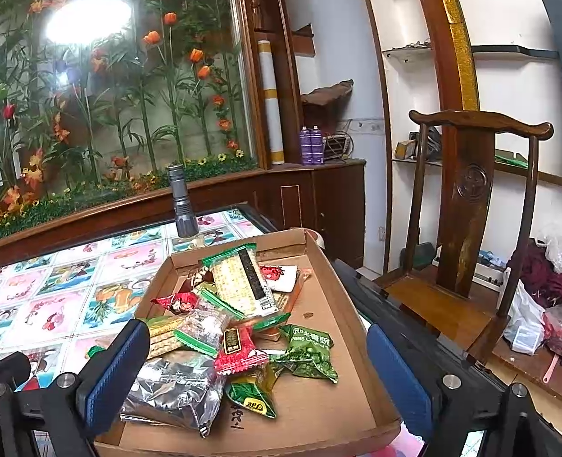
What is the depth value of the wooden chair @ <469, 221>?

62.8 centimeters

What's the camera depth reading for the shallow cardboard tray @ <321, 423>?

15.9 centimeters

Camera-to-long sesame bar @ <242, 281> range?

25.8 centimeters

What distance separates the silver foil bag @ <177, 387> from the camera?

14.6 centimeters

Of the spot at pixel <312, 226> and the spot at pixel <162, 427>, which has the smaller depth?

The spot at pixel <162, 427>

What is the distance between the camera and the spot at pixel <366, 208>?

174.1 centimeters

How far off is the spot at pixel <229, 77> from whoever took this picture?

137.0 centimeters

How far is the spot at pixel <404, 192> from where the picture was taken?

126.2 centimeters

